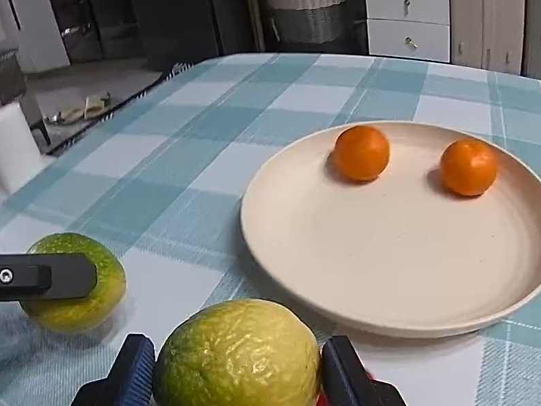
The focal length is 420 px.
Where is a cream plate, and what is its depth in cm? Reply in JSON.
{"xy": [396, 278], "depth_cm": 20.1}
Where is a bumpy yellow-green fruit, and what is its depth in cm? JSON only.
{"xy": [236, 377], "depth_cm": 10.1}
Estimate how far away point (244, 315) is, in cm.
11.3
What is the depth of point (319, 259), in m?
0.218
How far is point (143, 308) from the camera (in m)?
0.219
